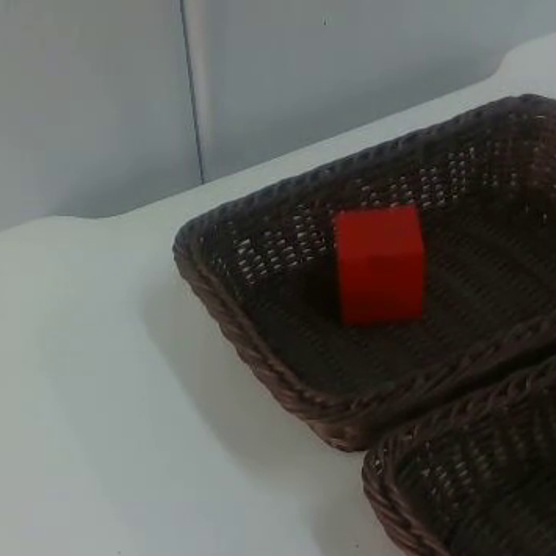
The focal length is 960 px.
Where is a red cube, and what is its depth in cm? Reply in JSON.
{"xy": [378, 241], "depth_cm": 56.2}
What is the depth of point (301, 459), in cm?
55.2
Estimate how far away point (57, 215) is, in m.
0.730
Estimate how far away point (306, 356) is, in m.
0.582
